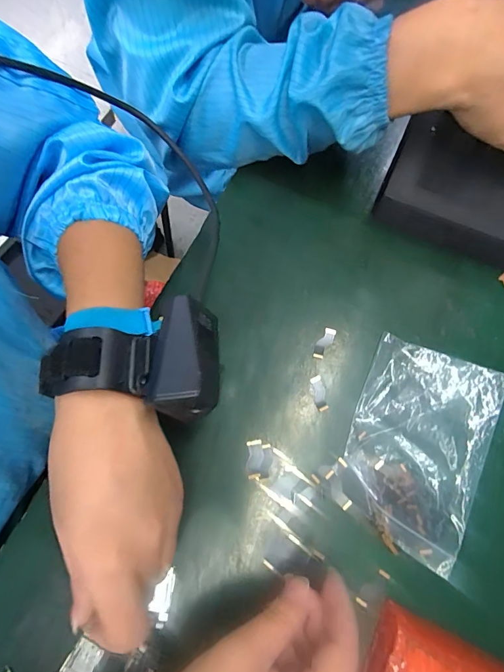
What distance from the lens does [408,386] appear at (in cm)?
28.5

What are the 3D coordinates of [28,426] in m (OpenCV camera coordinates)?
(-0.172, 0.071, 0.287)

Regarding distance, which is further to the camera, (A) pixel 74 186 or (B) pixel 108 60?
(B) pixel 108 60

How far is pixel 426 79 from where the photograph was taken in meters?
0.27

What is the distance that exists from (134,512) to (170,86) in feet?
1.00

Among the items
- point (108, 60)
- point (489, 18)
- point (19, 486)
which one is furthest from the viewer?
point (108, 60)

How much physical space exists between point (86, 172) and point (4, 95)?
0.05m

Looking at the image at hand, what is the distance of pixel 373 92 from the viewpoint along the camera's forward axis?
0.28 metres

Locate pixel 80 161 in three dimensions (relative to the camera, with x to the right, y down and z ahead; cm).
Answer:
(-11.0, -11.2, 24.8)

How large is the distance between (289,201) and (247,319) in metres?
0.12

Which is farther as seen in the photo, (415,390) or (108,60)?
(108,60)

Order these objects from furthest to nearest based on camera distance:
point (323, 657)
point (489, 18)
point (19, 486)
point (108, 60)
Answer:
point (108, 60)
point (19, 486)
point (489, 18)
point (323, 657)

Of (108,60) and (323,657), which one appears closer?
(323,657)

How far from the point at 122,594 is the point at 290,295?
0.23m

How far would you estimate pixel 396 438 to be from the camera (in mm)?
270

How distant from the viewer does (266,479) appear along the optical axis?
264mm

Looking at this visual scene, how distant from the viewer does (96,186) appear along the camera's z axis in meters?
0.26

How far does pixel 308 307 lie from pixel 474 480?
6.99 inches

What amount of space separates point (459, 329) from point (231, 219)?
213 millimetres

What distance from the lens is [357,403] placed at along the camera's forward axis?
282 millimetres

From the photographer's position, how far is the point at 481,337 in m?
0.30

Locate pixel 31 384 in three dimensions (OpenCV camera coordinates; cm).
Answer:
(-17.0, 3.9, 28.9)

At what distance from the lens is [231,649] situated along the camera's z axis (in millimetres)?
179
